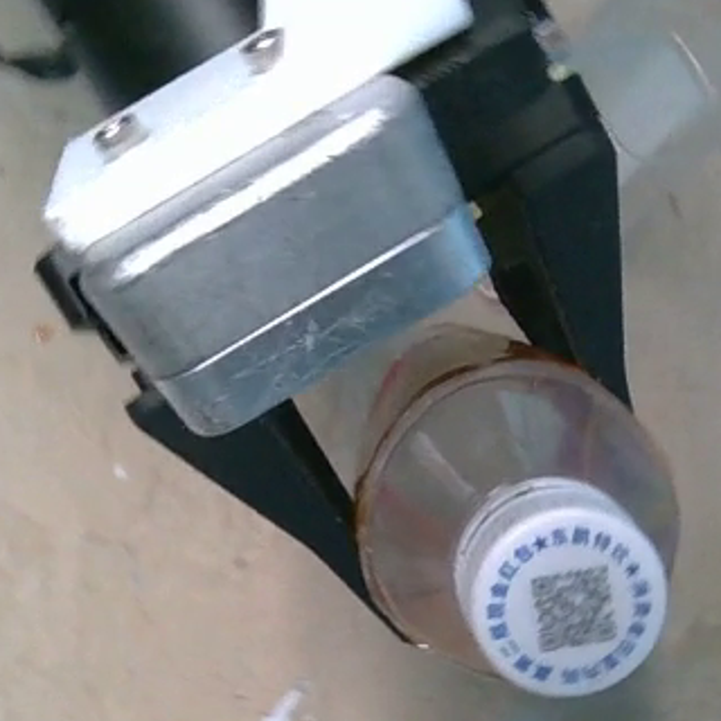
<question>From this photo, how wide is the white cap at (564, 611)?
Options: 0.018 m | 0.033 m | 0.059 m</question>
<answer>0.033 m</answer>
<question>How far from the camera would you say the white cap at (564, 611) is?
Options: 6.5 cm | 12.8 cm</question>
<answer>12.8 cm</answer>
